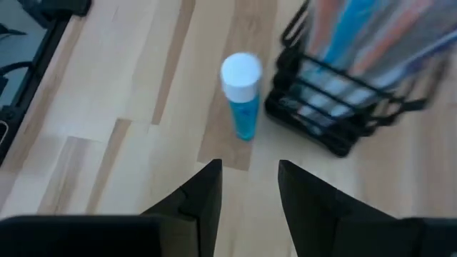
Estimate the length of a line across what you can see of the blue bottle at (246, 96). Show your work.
True span ≈ 2.0 cm
Edges: (226, 96), (258, 96)
Span in pixels = 258 − 226 = 32 px
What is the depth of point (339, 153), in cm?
18.8
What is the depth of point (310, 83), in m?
0.146
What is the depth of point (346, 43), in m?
0.115
